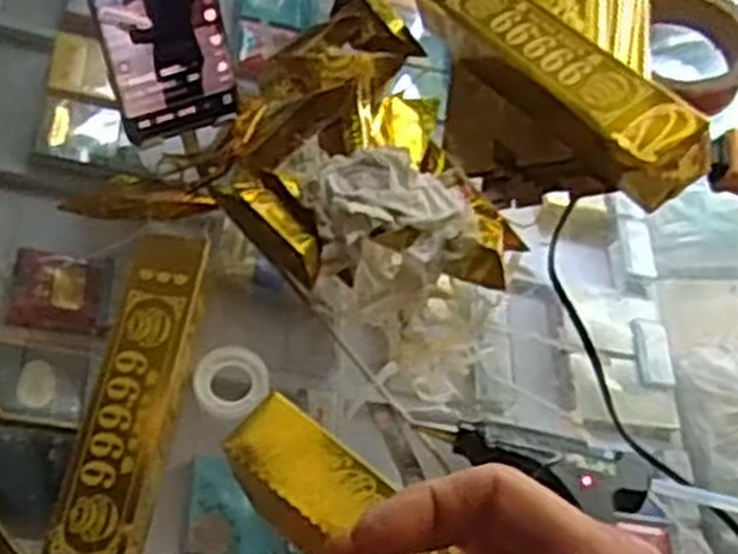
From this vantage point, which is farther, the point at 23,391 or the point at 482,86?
the point at 482,86

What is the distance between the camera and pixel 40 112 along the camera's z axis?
26.52 inches

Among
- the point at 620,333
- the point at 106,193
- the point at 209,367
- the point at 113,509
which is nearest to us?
the point at 113,509

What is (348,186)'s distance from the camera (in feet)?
1.889

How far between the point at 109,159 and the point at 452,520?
0.477m

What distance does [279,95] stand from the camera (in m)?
0.627

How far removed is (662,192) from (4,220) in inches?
16.43

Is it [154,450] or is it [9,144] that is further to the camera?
[9,144]

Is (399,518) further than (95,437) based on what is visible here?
No

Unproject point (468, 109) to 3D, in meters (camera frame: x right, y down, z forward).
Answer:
(0.063, -0.108, 0.641)

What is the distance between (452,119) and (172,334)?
0.834 ft

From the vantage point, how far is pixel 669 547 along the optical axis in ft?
2.321

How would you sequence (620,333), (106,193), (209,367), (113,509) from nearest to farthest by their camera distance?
1. (113,509)
2. (209,367)
3. (106,193)
4. (620,333)

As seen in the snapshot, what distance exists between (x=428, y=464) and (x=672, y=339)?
0.354m

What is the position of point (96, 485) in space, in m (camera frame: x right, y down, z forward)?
(-0.136, 0.104, 0.458)

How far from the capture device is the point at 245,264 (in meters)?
0.671

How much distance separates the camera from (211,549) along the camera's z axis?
573mm

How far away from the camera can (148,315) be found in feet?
1.671

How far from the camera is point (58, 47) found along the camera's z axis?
693 mm

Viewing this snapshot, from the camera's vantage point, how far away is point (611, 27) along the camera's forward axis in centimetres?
64.4

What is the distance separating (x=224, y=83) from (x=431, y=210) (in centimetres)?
14.7

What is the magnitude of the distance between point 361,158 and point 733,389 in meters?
0.371

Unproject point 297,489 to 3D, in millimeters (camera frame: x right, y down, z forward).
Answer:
(-34, 102, 450)
